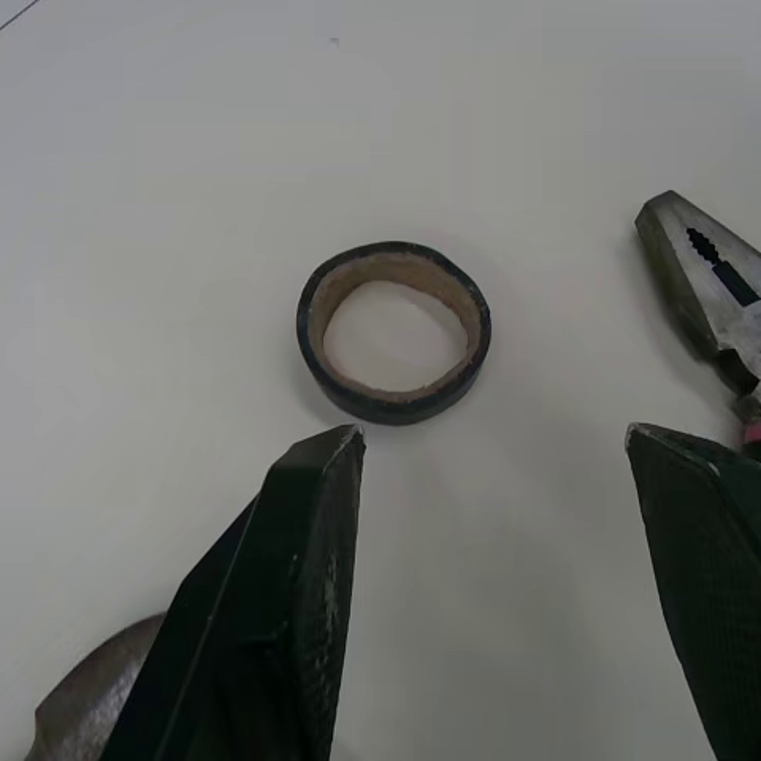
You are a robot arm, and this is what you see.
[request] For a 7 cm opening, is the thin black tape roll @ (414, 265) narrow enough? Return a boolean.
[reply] True
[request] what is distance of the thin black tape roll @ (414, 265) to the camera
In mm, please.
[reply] 149 mm.
